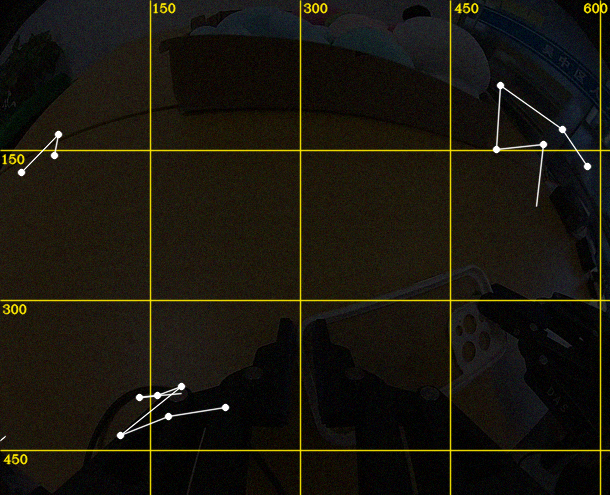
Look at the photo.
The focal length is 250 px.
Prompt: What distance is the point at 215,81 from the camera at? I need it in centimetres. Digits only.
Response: 18.1

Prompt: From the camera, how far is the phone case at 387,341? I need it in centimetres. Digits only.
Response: 13.4

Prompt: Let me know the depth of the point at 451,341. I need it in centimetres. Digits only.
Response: 13.5

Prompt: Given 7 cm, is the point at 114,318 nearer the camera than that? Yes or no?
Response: No

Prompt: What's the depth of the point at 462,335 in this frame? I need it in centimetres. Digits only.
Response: 13.7

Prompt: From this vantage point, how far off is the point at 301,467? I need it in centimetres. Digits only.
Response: 9.1

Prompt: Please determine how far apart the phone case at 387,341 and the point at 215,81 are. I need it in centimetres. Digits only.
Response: 25.8

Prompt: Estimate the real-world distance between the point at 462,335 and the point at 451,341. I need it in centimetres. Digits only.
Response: 1.1

